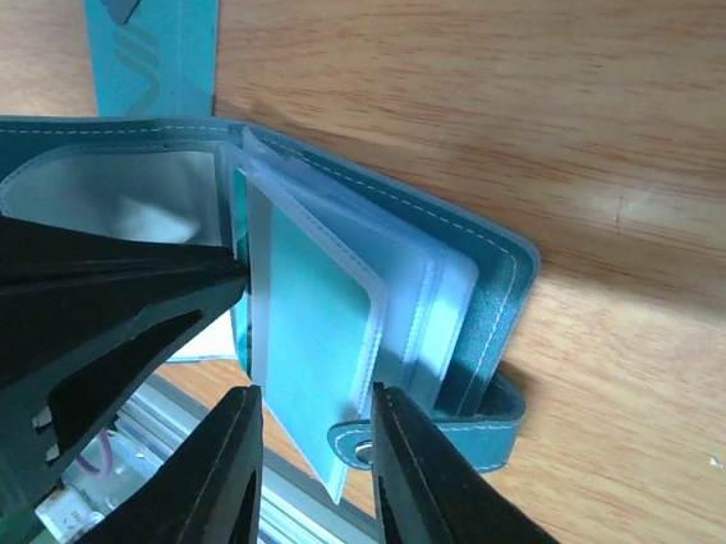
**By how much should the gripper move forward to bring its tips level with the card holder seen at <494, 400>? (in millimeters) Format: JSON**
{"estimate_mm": 18}

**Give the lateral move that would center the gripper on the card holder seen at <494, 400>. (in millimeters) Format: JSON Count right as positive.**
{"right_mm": 41}

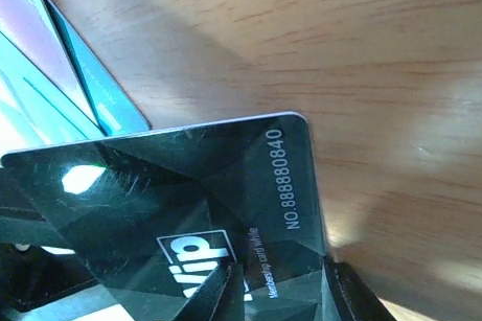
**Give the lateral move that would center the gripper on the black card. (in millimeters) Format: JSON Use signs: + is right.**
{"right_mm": -27}

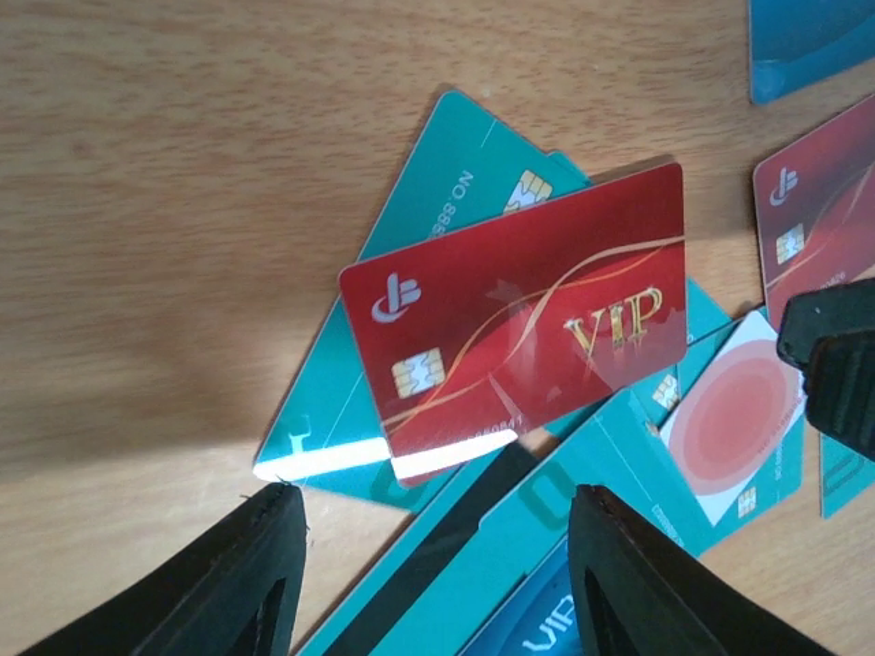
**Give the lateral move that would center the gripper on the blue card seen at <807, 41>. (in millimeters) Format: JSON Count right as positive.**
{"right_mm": 90}

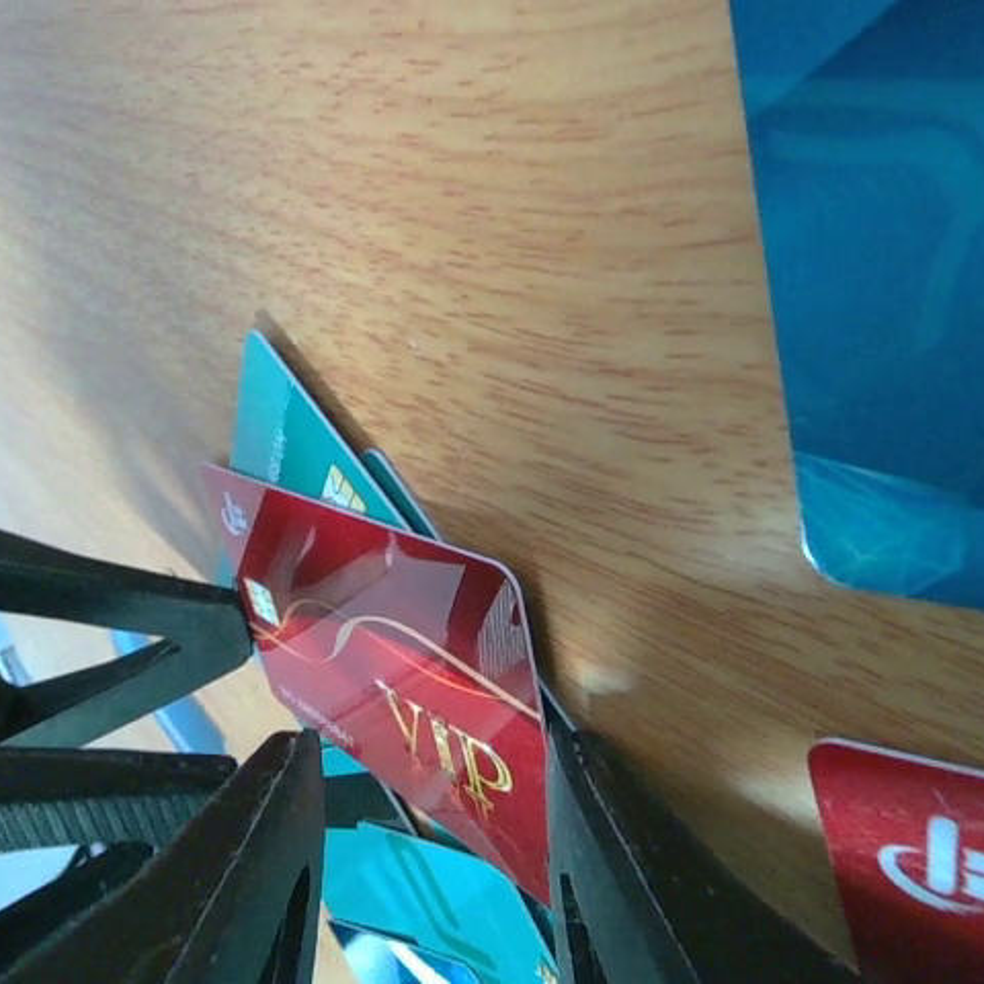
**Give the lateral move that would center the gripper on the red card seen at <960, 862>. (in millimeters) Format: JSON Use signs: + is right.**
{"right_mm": 41}

